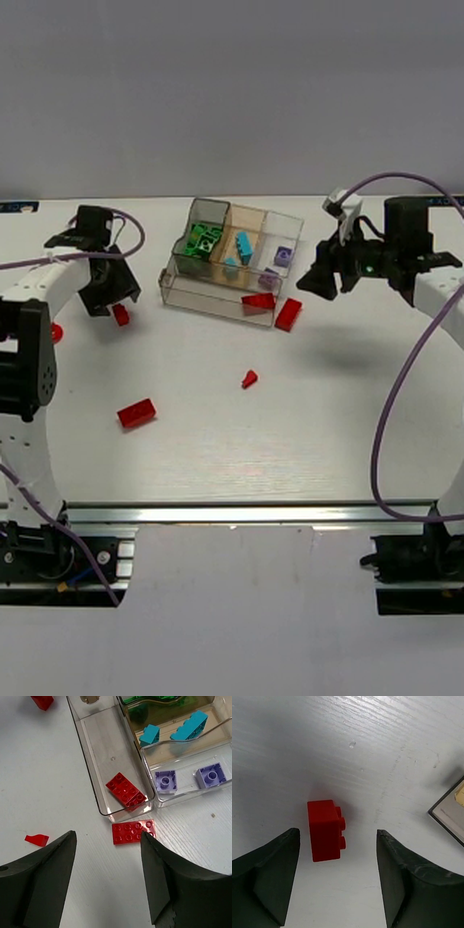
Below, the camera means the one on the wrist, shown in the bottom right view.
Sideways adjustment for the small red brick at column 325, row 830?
0.8 cm to the left.

